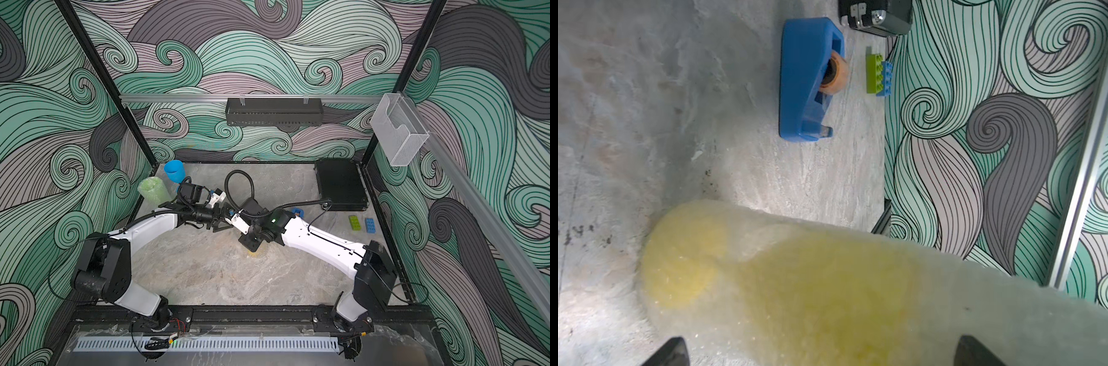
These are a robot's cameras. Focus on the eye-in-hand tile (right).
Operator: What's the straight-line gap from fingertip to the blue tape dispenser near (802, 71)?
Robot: 255 mm
